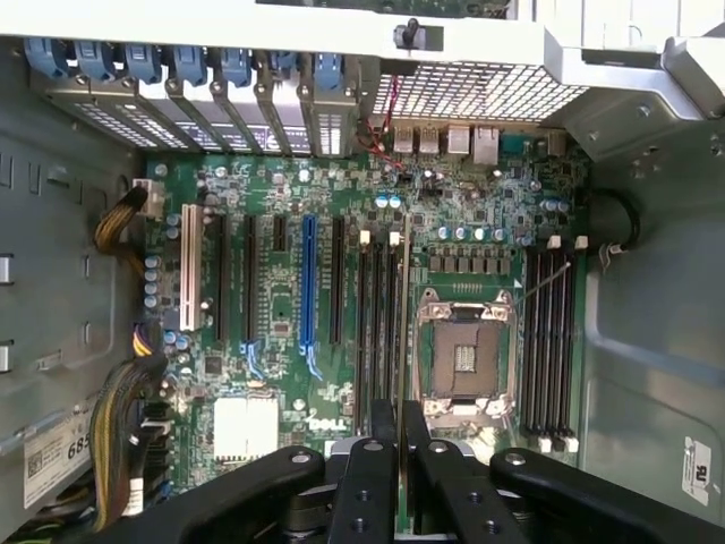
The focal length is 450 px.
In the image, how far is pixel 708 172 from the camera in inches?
8.72

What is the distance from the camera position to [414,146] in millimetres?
317

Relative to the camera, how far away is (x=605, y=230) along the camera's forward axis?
312 mm

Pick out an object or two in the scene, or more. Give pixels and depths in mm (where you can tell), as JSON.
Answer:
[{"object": "CPU socket", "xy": [465, 357], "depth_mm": 328}, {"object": "ram", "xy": [402, 329]}]

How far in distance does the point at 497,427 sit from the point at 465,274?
0.383 feet

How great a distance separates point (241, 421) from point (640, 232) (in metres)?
0.294

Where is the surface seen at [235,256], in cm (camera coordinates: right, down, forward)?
(-9.0, -1.5, 31.8)

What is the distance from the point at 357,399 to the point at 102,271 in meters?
0.188

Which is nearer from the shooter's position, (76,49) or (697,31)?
(76,49)

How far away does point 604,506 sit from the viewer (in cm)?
8.3

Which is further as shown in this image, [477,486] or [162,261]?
[162,261]

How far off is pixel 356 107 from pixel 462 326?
7.07 inches

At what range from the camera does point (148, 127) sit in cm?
25.4

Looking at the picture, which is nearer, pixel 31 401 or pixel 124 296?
pixel 31 401

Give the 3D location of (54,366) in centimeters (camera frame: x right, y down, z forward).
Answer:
(-15.8, 4.6, 22.8)

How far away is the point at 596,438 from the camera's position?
31.7 cm

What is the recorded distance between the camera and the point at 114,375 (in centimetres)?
23.8

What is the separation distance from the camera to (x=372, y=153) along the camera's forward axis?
322mm
